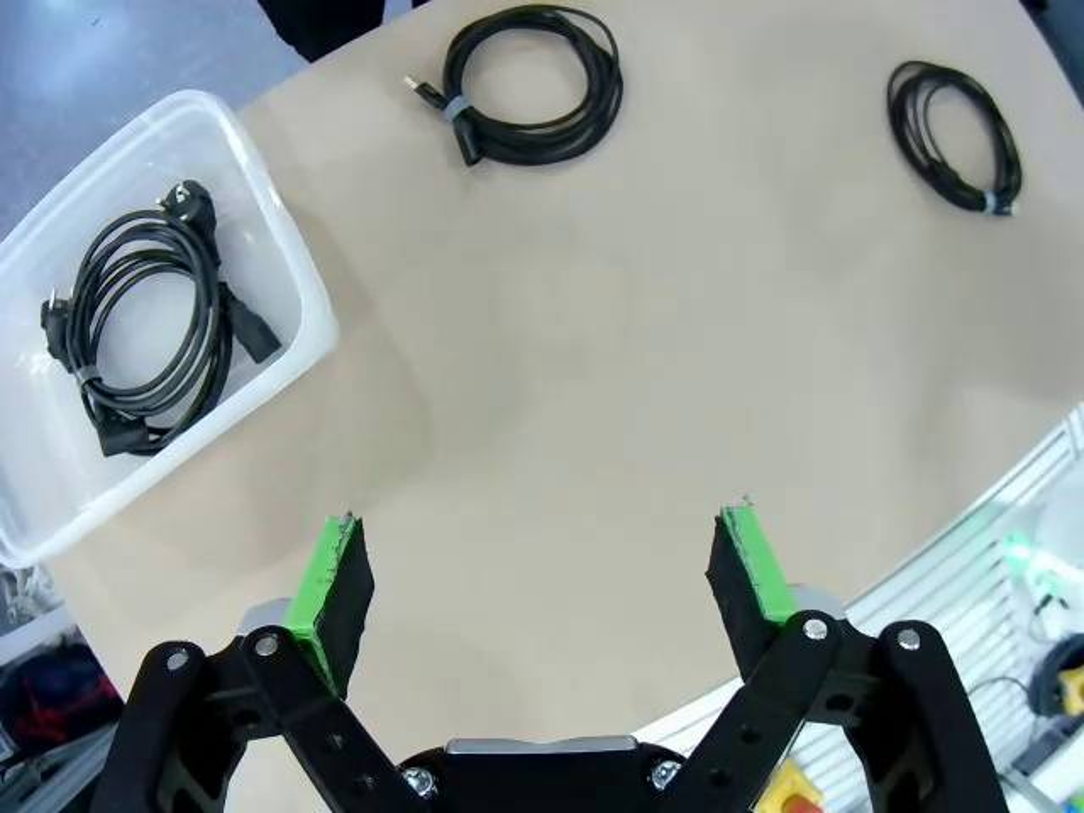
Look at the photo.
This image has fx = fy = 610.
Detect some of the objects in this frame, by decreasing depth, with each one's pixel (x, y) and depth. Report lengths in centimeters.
- white slatted rack: [959, 583], 60.8 cm
- coiled black cable: [910, 87], 42.4 cm
- coiled black cable: [575, 134], 41.9 cm
- clear plastic bin: [56, 486], 40.7 cm
- coiled black cable: [132, 248], 39.9 cm

